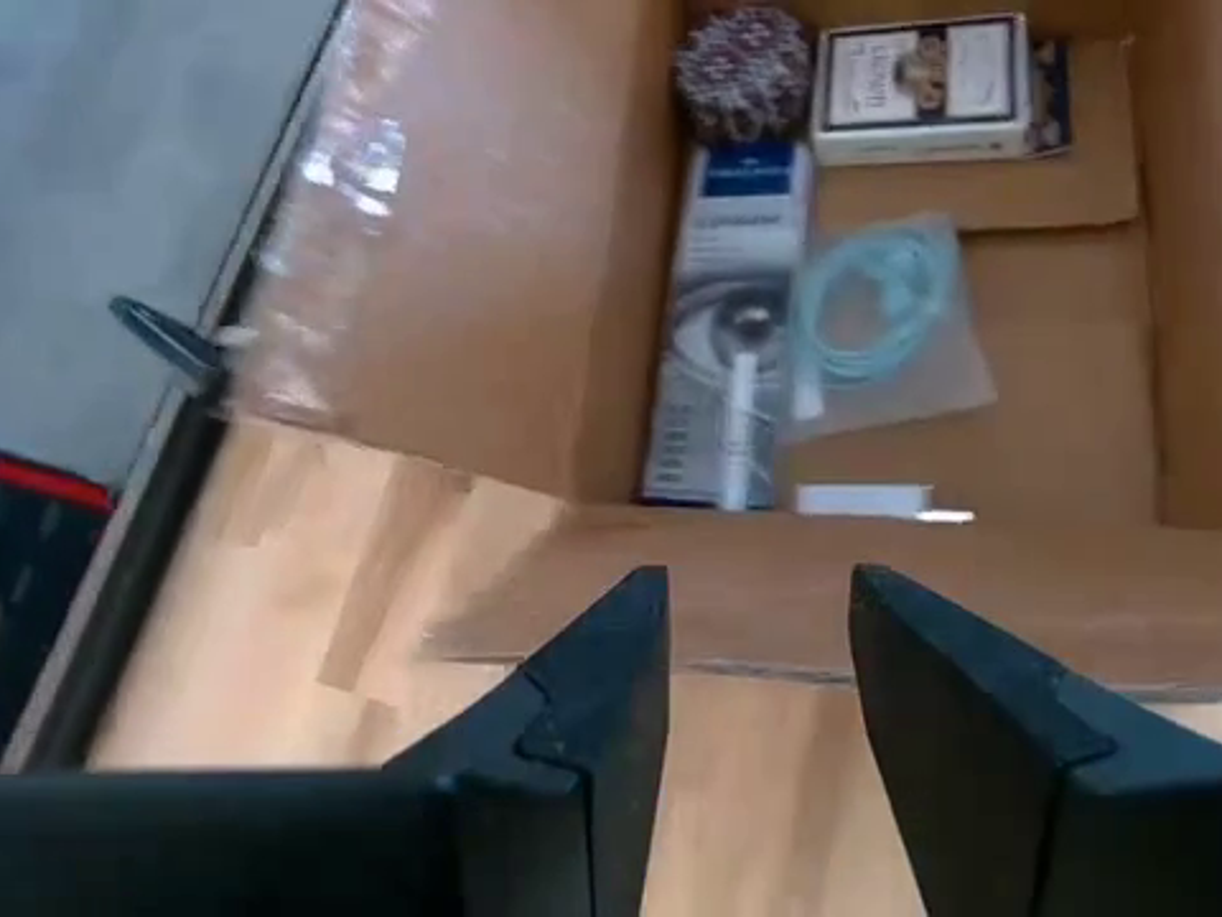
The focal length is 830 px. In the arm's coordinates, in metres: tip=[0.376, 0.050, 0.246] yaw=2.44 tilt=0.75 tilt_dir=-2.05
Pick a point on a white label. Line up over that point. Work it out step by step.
White label: pixel (871, 100)
Where the gripper would land: (845, 734)
Error right in the picture ≈ 0.031 m
Error up in the picture ≈ 0.258 m
Picture right, in the arm's axes = (cos(yaw), sin(yaw)) = (cos(2.44), sin(2.44)) = (-0.764, 0.645)
Picture up, in the arm's axes = (-sin(yaw), cos(yaw)) = (-0.645, -0.764)
Move = error right × picture right + error up × picture up = 0.031 × (-0.764, 0.645) + 0.258 × (-0.645, -0.764) = (-0.190, -0.177) m
Goal = tip + move = (0.376, 0.050) + (-0.190, -0.177) = (0.186, -0.127) m
Distance to move = √((-0.190)² + (-0.177)²) = 0.260 m
Lined up before the move (within 0.02 m)? 0.260 ≥ 0.02, so no
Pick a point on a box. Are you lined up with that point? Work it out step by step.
Box: pixel (747, 194)
Where the gripper would land: (845, 734)
Error right in the picture ≈ -0.025 m
Error up in the picture ≈ 0.222 m
Picture right, in the arm's axes = (cos(yaw), sin(yaw)) = (cos(2.44), sin(2.44)) = (-0.764, 0.645)
Picture up, in the arm's axes = (-sin(yaw), cos(yaw)) = (-0.645, -0.764)
Move = error right × picture right + error up × picture up = -0.025 × (-0.764, 0.645) + 0.222 × (-0.645, -0.764) = (-0.124, -0.186) m
Goal = tip + move = (0.376, 0.050) + (-0.124, -0.186) = (0.252, -0.136) m
Distance to move = √((-0.124)² + (-0.186)²) = 0.224 m
Lined up (within 0.02 m)? 0.224 ≥ 0.02, so no
